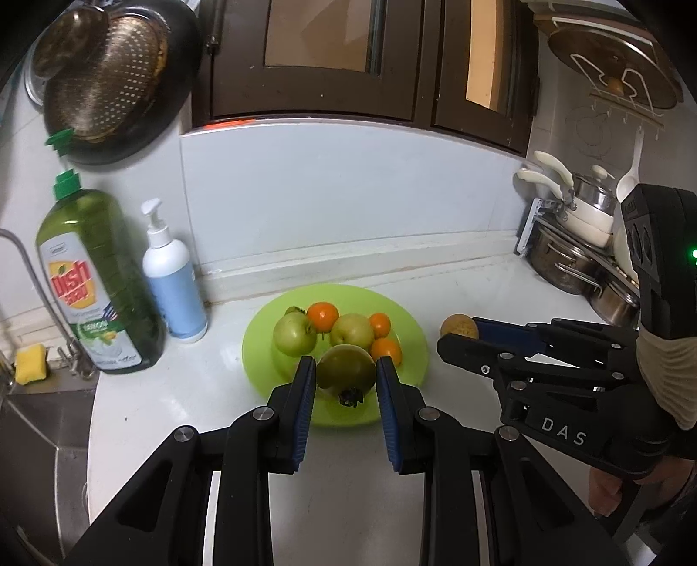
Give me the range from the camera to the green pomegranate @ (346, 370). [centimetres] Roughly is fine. The depth of the green pomegranate @ (346, 370) is 11 centimetres.
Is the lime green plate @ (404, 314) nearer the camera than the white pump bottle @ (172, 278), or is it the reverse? Comparing the lime green plate @ (404, 314) with the white pump bottle @ (172, 278), the nearer to the camera is the white pump bottle.
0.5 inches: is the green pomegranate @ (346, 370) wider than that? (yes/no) Yes
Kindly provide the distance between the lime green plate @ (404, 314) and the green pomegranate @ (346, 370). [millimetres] In the real scene, the lime green plate @ (404, 314) and the green pomegranate @ (346, 370) are separated by 264 millimetres, point to point.
